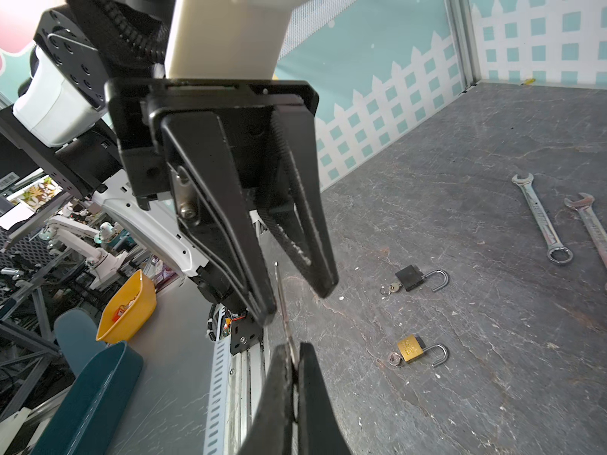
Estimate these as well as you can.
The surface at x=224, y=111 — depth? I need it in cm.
About 10.9cm.

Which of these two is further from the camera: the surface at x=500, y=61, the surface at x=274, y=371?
The surface at x=500, y=61.

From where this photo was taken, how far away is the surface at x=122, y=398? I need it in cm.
About 53.4cm.

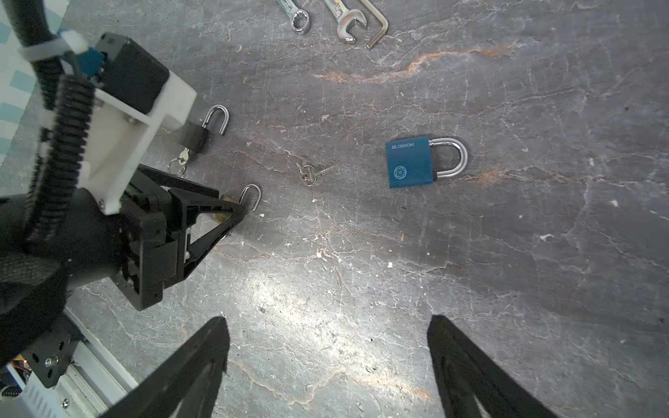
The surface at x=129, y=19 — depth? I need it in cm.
About 34.6cm.

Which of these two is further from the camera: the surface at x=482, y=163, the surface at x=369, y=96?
The surface at x=369, y=96.

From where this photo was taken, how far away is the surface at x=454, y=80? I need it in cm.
About 20.3cm.

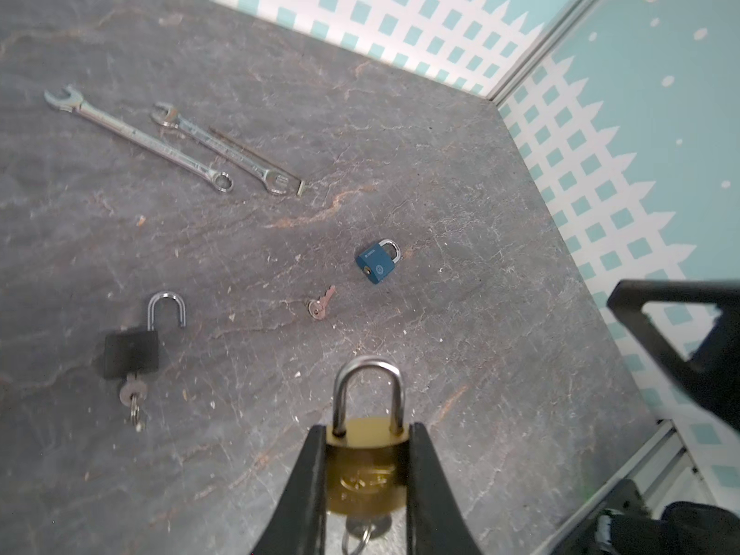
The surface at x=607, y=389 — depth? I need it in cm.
About 51.5cm.

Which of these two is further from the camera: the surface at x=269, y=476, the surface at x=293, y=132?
The surface at x=293, y=132.

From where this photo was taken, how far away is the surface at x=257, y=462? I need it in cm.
About 24.5cm.

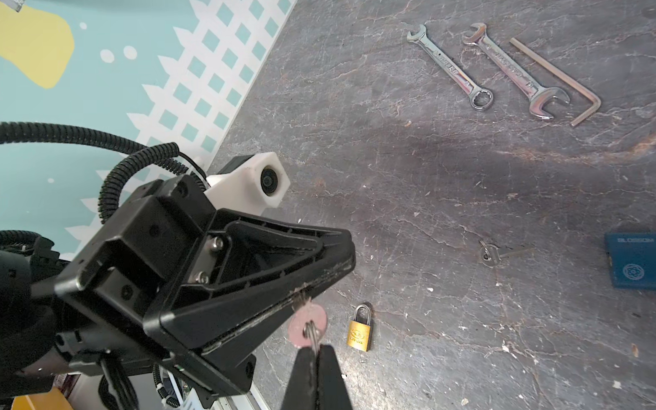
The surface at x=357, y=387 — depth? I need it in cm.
About 29.2cm.

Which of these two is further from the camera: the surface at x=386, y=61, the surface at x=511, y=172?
The surface at x=386, y=61.

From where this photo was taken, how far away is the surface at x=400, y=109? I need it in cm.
About 36.9cm.

